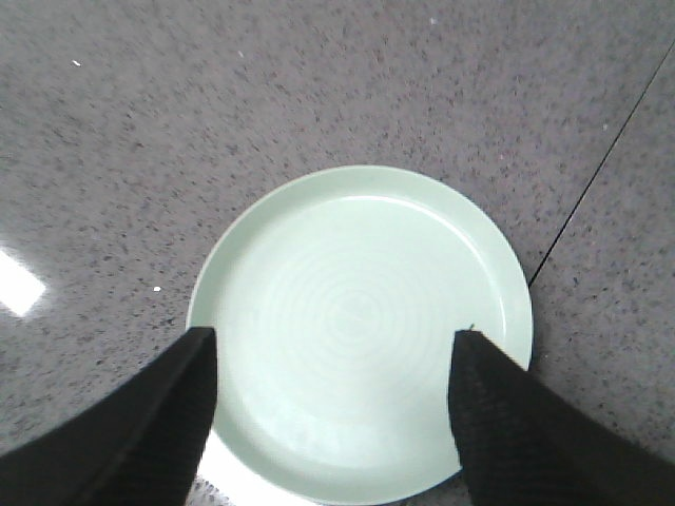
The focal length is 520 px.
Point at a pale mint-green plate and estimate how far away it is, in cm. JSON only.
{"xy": [339, 289], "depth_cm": 31.9}
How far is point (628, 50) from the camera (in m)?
0.37
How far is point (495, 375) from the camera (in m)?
0.09
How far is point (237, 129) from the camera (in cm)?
38.9
